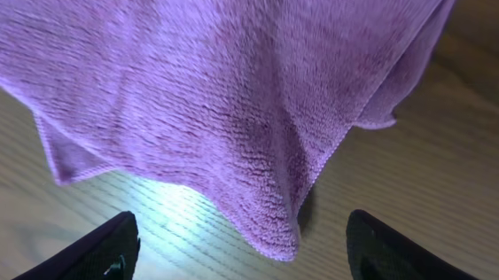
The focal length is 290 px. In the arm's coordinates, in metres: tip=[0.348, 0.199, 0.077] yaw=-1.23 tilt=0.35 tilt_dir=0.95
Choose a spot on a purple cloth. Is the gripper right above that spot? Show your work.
Purple cloth: at (197, 75)
Going straight down, the gripper lands at: (263, 172)
Offset right in the picture ~ -0.041 m
Offset up in the picture ~ 0.054 m
Picture right, in the arm's axes = (cos(yaw), sin(yaw)) = (cos(-1.23), sin(-1.23)) = (0.334, -0.942)
Picture up, in the arm's axes = (-sin(yaw), cos(yaw)) = (0.942, 0.334)
Move = offset right * picture right + offset up * picture up = -0.041 * (0.334, -0.942) + 0.054 * (0.942, 0.334) = (0.037, 0.057) m
Goal = tip + move = (0.348, 0.199) + (0.037, 0.057) = (0.385, 0.256) m
Length of the move = sqrt(0.037**2 + 0.057**2) = 0.068 m
Lined up (within 0.02 m)? 0.068 >= 0.02, so no
